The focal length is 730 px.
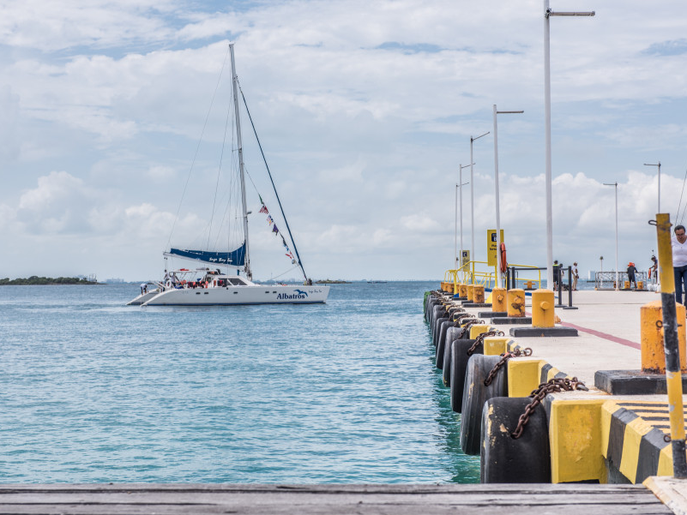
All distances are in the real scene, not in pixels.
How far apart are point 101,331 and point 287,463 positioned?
33074mm

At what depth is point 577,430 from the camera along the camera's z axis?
16.1 ft

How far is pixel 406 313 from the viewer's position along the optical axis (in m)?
56.0

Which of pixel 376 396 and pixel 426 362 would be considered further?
pixel 426 362

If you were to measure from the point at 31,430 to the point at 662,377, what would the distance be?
36.7 feet

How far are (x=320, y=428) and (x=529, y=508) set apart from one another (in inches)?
367

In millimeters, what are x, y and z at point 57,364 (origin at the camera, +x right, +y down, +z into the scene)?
(-9429, 3531, 23983)

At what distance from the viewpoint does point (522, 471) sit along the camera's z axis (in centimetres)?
515

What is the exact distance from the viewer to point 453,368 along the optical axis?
11.9 metres

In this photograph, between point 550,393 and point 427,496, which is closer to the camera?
point 427,496

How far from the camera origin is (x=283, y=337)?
33.5 m

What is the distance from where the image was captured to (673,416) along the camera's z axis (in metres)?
3.49

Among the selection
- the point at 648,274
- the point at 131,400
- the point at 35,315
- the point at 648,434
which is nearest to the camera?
the point at 648,434

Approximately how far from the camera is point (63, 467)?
1031cm

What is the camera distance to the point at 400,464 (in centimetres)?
960

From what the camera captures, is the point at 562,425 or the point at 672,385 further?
the point at 562,425

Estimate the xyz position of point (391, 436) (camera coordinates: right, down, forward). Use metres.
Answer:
(0.75, 2.80, 11.35)

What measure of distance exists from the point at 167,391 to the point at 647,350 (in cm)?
1370

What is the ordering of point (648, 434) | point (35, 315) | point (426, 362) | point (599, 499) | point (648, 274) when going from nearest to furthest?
1. point (599, 499)
2. point (648, 434)
3. point (426, 362)
4. point (648, 274)
5. point (35, 315)

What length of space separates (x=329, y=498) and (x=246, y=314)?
166 feet

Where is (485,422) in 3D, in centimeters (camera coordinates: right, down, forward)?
(106, 123, 541)

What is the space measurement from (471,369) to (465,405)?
56 cm

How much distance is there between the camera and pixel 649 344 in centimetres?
578
